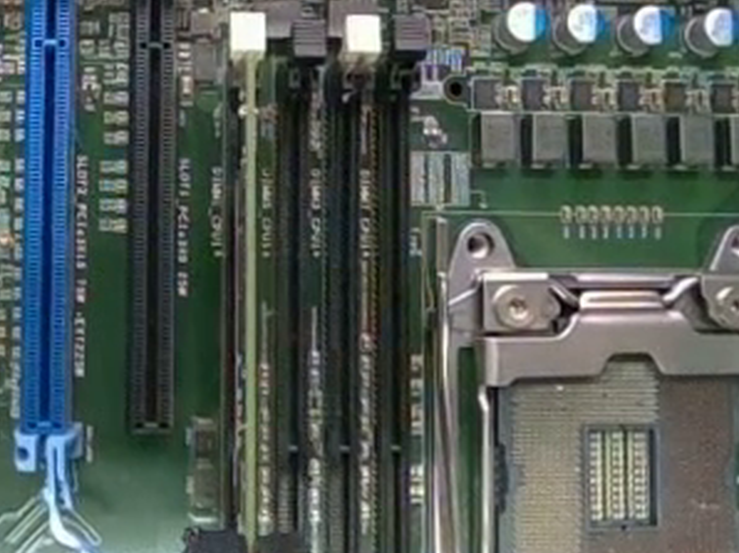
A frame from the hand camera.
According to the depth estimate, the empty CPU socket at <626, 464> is 21.3 cm from the camera.
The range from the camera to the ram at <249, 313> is 19.4 cm.
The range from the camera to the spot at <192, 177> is 19.6 cm.
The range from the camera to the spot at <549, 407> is 20.9 cm.
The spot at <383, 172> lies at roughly 20.2 cm from the camera.
